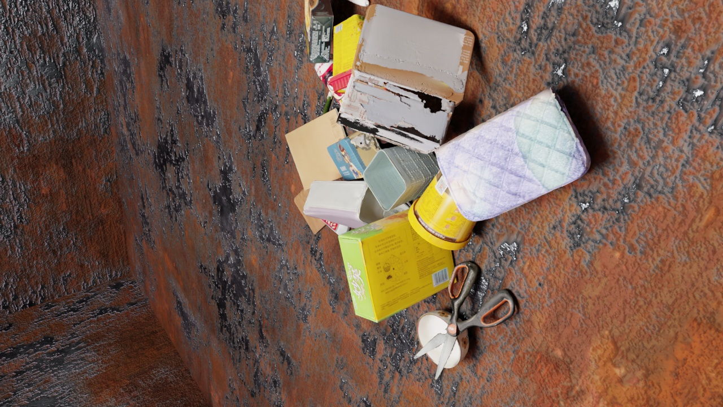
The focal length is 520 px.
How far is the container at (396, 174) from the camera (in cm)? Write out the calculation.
Opposite edges: (363, 172), (438, 171)
Real size: about 13.7 cm
Size in the image = sqrt((438 - 363)^2 + (172 - 171)^2) = 75 px
Distance = focal length * real size / size in the image = 520 * 13.7 / 75 = 95.0 cm
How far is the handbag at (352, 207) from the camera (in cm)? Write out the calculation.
Opposite edges: (310, 185), (402, 210)
Real size: about 19.9 cm
Size in the image = sqrt((402 - 310)^2 + (210 - 185)^2) = 95 px
Distance = focal length * real size / size in the image = 520 * 19.9 / 95 = 108.9 cm
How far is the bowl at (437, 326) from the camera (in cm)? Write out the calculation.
Opposite edges: (444, 310), (444, 368)
Real size: about 11.4 cm
Size in the image = 368 - 310 = 58 px
Distance = focal length * real size / size in the image = 520 * 11.4 / 58 = 102.2 cm
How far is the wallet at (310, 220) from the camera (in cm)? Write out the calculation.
Opposite edges: (300, 191), (318, 231)
Real size: about 11.4 cm
Size in the image = sqrt((318 - 300)^2 + (231 - 191)^2) = 44 px
Distance = focal length * real size / size in the image = 520 * 11.4 / 44 = 134.7 cm
